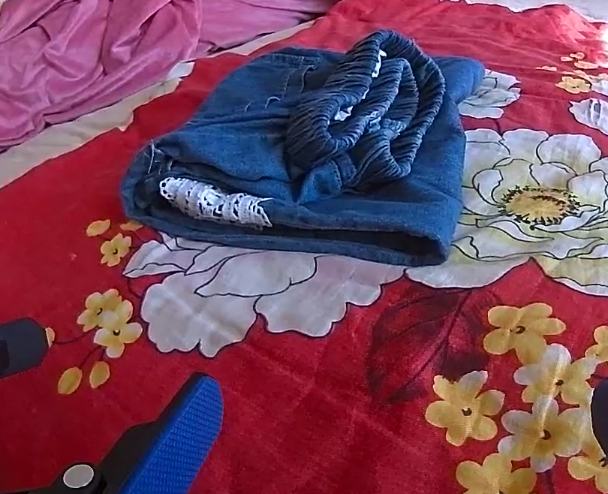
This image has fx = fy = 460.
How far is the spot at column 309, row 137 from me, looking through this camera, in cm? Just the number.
21.9

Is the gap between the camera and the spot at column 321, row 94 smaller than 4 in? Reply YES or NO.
NO

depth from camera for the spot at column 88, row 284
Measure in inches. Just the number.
9.5

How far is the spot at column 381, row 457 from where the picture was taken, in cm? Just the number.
14.3

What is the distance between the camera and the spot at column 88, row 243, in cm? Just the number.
27.1

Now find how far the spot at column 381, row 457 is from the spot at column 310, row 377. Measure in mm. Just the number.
42

